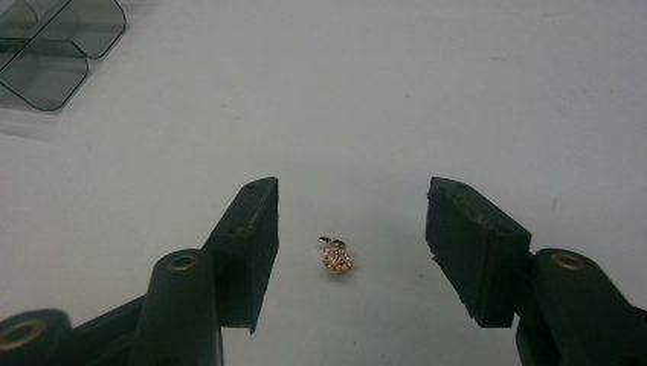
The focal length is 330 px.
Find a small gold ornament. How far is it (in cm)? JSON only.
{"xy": [336, 255], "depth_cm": 15.6}
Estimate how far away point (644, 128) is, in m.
0.169
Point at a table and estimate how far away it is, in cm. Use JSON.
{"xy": [428, 92], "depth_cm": 20.6}
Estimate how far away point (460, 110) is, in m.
0.195
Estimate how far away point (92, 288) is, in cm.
18.0
